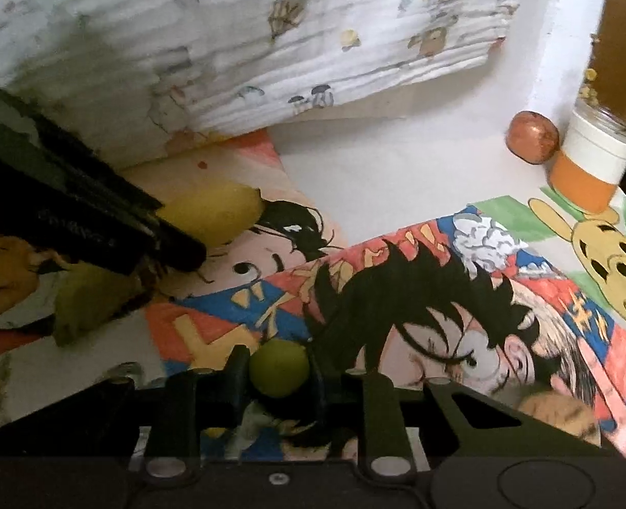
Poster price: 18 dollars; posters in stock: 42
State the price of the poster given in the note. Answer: The poster costs 18 dollars.
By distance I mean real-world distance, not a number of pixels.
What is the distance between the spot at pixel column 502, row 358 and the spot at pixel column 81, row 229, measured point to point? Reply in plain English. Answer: Between the spot at pixel column 502, row 358 and the spot at pixel column 81, row 229, the distance is 217 mm.
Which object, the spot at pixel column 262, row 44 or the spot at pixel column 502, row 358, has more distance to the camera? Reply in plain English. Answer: Seen from the camera, of the spot at pixel column 262, row 44 and the spot at pixel column 502, row 358 the further one is the spot at pixel column 262, row 44.
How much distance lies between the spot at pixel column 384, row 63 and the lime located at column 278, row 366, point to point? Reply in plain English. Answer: Straight-line distance, the spot at pixel column 384, row 63 to the lime located at column 278, row 366: 248 mm.
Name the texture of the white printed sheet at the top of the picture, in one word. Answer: Wrinkled
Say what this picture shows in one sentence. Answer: It shows a close-up view of a black gripper working over a surface decorated with cartoon artwork, with a few small objects scattered around.
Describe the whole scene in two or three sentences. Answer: A black gripper holds a small round green object above a surface covered with colorful cartoon drawings. A yellow object lies near another dark device on the left, and a reddish-brown round object sits beside a white and orange container at the upper right. A white, wrinkled sheet with small printed pictures runs along the back.
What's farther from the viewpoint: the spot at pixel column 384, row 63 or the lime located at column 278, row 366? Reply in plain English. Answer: Between the spot at pixel column 384, row 63 and the lime located at column 278, row 366, the object deeper in the scene is the spot at pixel column 384, row 63.
